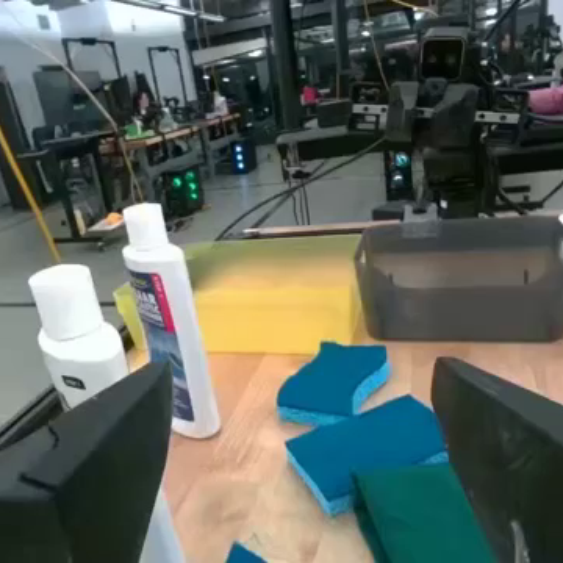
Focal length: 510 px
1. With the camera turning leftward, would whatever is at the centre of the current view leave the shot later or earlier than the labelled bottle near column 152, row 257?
Earlier
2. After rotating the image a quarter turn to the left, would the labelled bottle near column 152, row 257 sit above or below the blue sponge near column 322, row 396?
Below
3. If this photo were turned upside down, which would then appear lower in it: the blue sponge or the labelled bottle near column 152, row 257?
The labelled bottle
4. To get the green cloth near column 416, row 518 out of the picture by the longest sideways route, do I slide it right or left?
Left
